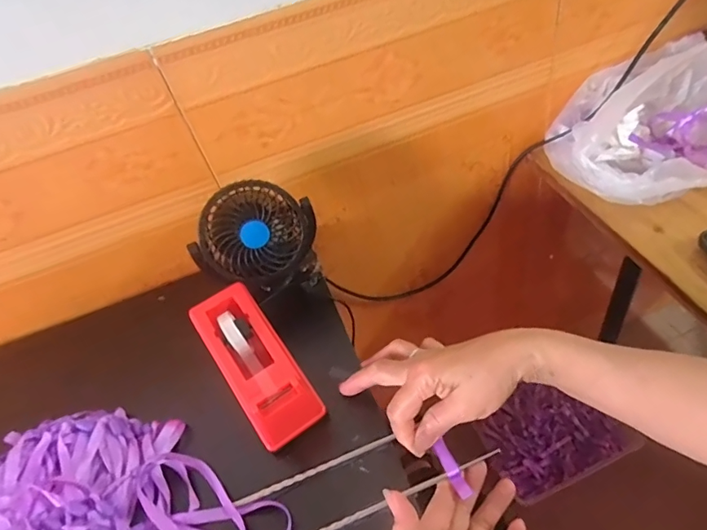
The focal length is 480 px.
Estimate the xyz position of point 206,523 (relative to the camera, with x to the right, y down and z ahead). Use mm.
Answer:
(-121, 214, 405)

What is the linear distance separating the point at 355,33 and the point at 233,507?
0.465 metres

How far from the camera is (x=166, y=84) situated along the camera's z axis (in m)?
0.478

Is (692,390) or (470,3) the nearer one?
(692,390)

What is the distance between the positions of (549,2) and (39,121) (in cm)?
55.6

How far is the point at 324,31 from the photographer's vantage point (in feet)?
1.607

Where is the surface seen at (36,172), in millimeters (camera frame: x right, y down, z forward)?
(-309, -91, 490)

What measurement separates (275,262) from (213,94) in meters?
0.182

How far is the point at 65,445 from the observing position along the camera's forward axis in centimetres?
43.6

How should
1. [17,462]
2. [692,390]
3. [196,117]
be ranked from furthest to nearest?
1. [196,117]
2. [17,462]
3. [692,390]

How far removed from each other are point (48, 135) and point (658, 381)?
22.24 inches

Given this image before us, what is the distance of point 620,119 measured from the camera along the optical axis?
581 mm

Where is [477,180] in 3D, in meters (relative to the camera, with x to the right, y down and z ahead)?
(0.182, -0.124, 0.688)

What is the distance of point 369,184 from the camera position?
0.669 m

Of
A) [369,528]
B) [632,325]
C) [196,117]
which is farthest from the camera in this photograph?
[632,325]

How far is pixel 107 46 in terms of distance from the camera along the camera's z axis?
1.024 meters

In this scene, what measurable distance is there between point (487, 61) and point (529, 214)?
400mm

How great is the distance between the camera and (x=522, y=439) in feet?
3.197

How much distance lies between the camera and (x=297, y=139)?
1.882 feet

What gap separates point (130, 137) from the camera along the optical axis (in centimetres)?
49.6

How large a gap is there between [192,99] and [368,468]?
1.289 ft

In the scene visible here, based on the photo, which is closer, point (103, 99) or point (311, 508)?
point (311, 508)

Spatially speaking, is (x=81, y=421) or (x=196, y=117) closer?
(x=81, y=421)
